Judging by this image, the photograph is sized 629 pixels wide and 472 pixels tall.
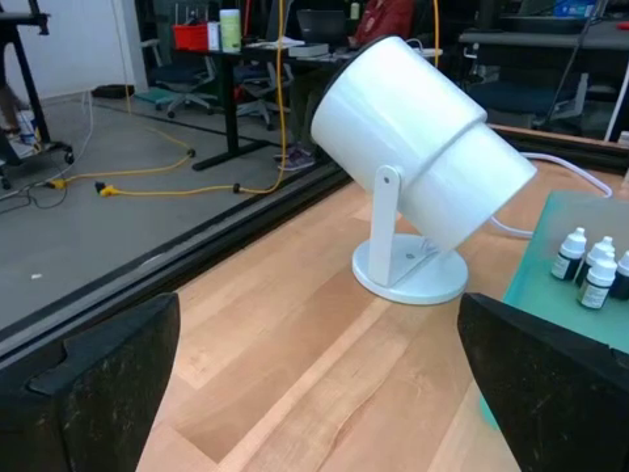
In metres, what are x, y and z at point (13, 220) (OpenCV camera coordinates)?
(-1.637, -0.082, 2.181)

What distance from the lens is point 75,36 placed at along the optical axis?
3.672 m

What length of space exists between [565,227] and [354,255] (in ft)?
0.633

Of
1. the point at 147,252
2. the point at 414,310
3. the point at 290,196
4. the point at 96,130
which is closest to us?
the point at 414,310

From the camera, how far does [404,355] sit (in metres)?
0.314

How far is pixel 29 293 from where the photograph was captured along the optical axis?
1.652 metres

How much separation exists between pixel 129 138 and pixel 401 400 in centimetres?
349.7

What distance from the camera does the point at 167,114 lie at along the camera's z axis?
3.861m

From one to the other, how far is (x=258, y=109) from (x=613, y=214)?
10.809 ft

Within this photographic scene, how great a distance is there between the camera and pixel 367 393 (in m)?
0.282

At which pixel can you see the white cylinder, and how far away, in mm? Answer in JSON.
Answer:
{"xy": [418, 138], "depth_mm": 304}

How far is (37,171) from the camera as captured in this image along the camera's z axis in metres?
2.712

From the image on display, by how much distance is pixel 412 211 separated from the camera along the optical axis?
1.081 ft

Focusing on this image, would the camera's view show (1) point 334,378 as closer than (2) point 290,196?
Yes

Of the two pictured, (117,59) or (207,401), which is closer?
(207,401)

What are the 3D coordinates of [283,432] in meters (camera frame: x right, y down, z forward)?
(-0.019, 0.118, 0.253)

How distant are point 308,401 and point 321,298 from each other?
0.110m

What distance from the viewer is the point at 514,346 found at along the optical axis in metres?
0.087
